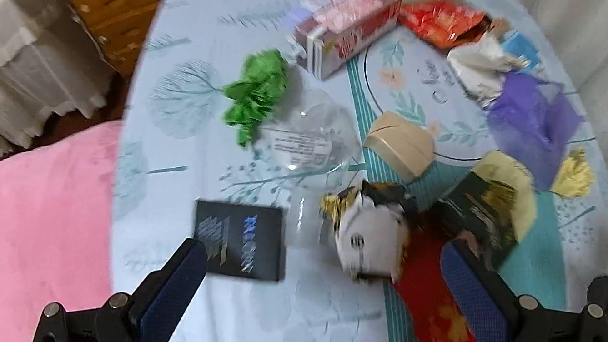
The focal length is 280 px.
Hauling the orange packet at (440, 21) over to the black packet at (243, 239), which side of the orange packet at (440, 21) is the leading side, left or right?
left
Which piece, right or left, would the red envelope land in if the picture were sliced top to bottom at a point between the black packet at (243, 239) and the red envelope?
right
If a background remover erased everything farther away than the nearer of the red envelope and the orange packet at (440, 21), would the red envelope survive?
yes
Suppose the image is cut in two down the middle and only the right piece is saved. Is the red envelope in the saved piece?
yes
